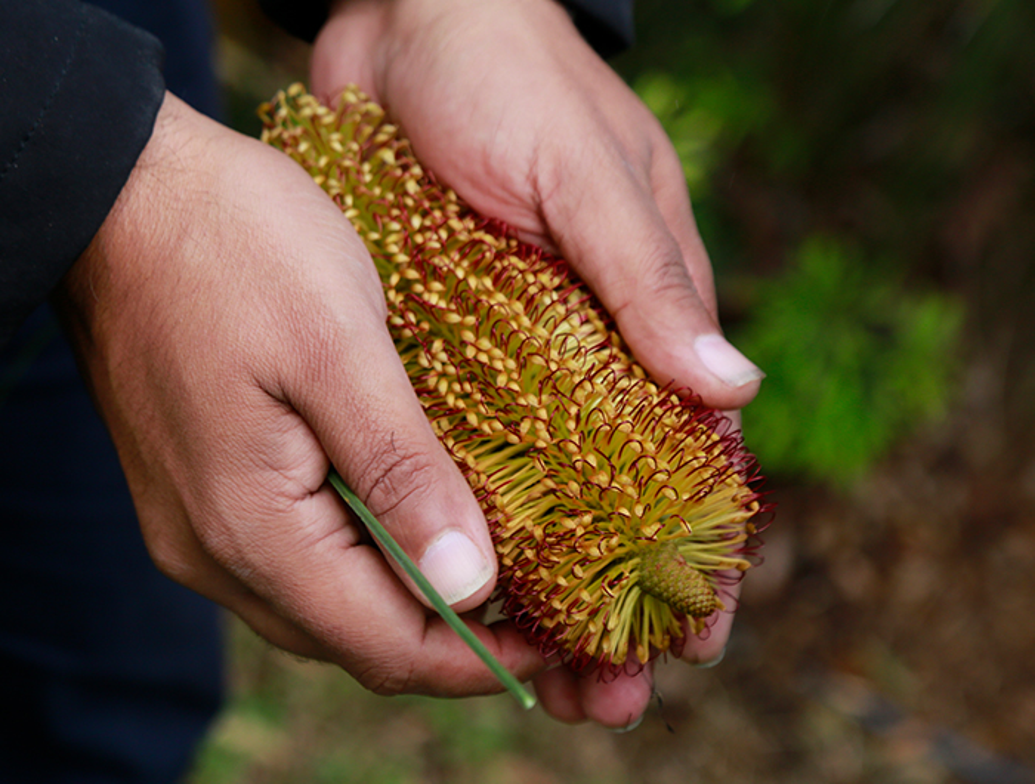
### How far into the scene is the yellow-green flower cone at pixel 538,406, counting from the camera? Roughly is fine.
I'd say 25 centimetres.

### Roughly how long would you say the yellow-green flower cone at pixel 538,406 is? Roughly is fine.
I'd put the yellow-green flower cone at pixel 538,406 at 16 centimetres.

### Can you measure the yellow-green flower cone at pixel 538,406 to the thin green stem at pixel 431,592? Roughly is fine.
Around 5 centimetres, point to point.

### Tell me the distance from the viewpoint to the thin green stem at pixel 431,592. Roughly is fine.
Maybe 22 centimetres.

